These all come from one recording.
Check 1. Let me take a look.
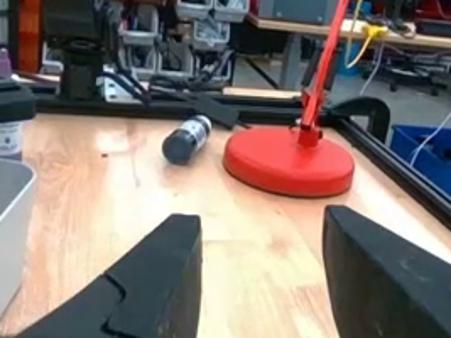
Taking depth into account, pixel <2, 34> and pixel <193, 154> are 100.4 inches apart.
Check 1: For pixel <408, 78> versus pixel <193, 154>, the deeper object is pixel <408, 78>.
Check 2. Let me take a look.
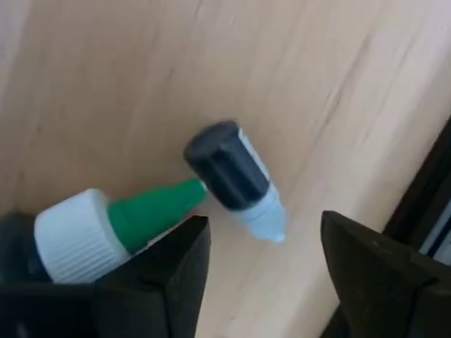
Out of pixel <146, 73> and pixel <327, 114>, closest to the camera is pixel <146, 73>.
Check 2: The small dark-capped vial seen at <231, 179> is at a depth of 3.2 inches.
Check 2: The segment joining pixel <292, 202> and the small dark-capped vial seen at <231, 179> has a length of 1.8 inches.
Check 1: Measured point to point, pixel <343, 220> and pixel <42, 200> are 17.0 inches apart.
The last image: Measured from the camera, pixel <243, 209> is 3.4 inches away.
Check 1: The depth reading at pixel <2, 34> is 110.1 inches.
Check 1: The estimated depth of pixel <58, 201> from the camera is 19.2 inches.
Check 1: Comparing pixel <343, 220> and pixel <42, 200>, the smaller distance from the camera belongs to pixel <343, 220>.
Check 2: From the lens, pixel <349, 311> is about 3.3 inches away.
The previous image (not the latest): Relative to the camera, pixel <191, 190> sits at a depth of 21.4 inches.
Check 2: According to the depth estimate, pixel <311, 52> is 4.0 inches from the camera.
